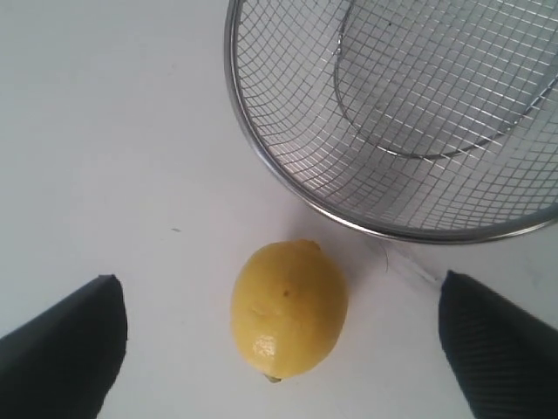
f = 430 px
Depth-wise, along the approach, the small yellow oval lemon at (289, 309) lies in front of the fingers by 6 centimeters.
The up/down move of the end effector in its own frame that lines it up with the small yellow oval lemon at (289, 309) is 5 centimeters down.
